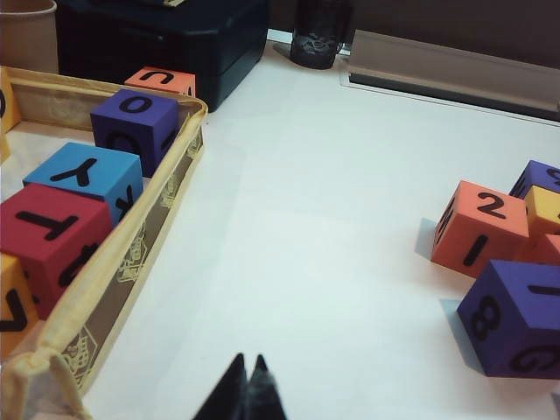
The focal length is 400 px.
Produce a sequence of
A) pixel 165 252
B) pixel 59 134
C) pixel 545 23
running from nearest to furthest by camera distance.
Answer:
pixel 165 252 → pixel 59 134 → pixel 545 23

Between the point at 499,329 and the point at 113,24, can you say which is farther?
the point at 113,24

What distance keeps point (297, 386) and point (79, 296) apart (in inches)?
4.73

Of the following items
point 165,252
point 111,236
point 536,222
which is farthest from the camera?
point 536,222

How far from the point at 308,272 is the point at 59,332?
0.16 metres

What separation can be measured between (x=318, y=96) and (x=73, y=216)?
1.303 ft

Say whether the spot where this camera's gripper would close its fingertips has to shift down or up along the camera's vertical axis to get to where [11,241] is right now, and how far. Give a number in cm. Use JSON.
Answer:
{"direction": "up", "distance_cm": 2.3}

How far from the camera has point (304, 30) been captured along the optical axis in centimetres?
60.7

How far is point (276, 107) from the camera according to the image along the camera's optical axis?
494mm

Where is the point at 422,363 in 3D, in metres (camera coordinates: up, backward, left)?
(-0.091, -0.239, -0.081)

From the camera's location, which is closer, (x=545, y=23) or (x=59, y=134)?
(x=59, y=134)

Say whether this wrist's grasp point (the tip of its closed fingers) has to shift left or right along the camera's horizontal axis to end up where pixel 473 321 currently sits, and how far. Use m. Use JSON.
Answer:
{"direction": "right", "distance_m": 0.129}

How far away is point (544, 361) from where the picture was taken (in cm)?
23.1

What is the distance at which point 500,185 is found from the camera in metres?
0.43

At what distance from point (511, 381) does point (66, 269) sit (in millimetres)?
262

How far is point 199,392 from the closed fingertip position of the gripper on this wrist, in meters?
0.13

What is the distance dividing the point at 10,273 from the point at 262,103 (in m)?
0.36

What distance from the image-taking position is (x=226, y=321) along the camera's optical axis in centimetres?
24.0

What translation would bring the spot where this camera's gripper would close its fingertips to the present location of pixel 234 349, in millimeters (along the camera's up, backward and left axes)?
(-41, -132, 21)

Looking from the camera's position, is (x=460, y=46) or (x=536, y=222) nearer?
(x=536, y=222)

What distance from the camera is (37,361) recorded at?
0.16 meters

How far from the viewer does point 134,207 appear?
23.6cm

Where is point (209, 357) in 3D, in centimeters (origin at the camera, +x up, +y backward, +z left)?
(-8.1, -22.1, 4.3)

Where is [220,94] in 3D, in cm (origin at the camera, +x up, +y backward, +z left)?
(13.2, -45.1, 7.5)

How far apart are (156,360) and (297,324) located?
0.08m

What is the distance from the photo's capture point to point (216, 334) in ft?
0.76

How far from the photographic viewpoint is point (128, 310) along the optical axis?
233 millimetres
